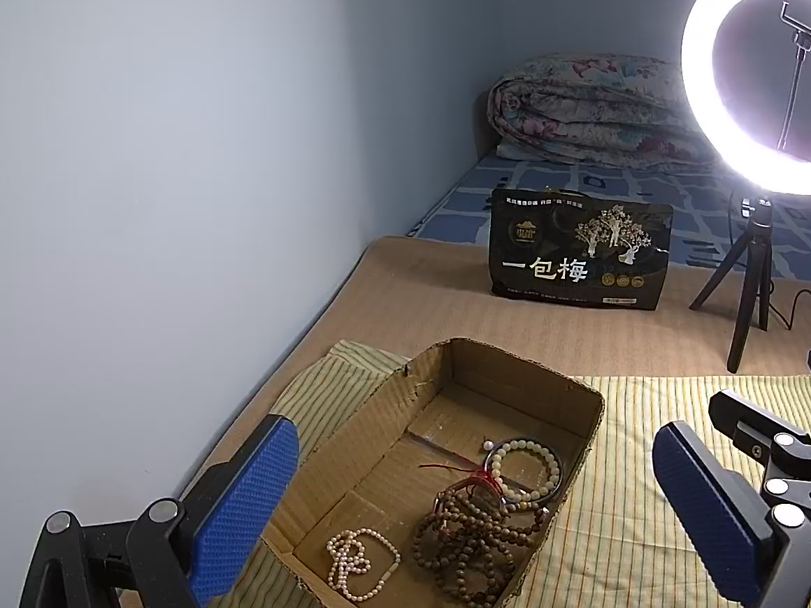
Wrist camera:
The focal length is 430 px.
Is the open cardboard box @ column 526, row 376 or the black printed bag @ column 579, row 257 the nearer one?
The open cardboard box

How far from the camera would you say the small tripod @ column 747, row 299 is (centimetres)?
43.0 cm

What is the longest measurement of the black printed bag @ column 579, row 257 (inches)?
9.3 in

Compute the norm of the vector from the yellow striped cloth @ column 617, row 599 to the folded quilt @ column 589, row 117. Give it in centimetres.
112.9 cm

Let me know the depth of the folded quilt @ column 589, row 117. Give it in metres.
1.085 m

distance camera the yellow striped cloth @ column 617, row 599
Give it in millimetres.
245 mm

